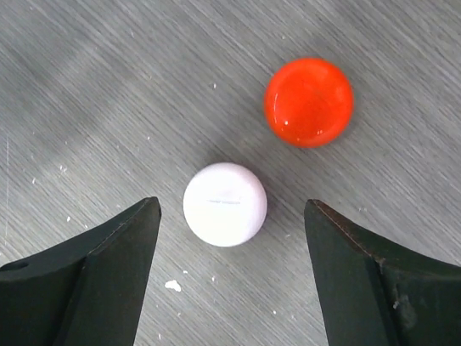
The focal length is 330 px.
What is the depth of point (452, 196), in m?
0.195
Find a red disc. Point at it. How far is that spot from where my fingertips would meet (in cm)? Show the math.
Where the fingertips would meet: at (230, 205), depth ≈ 14.9 cm
Red disc: at (309, 95), depth ≈ 17.9 cm
Forward = object depth − fingertip depth = 17.9 − 14.9 = 3.0 cm
Right of the fingertips ≈ 4.2 cm
Down from the fingertips ≈ -5.5 cm
Distance = √(forward² + right² + down²) = √(3.0² + 4.2² + (-5.5)²) = 7.5 cm
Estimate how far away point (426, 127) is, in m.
0.193
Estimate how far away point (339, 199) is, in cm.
20.2
